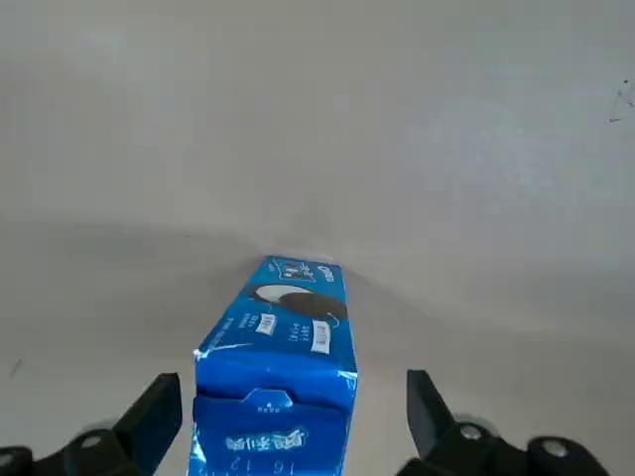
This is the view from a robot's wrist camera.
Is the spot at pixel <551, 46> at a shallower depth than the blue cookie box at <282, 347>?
No
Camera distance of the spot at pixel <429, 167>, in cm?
Somewhere near 29.8 cm.
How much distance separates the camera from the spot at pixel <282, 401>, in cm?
13.8 cm or so.
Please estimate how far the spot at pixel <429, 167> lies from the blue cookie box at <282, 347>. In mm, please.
About 206 mm, straight-line.
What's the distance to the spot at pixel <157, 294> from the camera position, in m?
0.317 m.
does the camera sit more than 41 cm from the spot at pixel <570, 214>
No
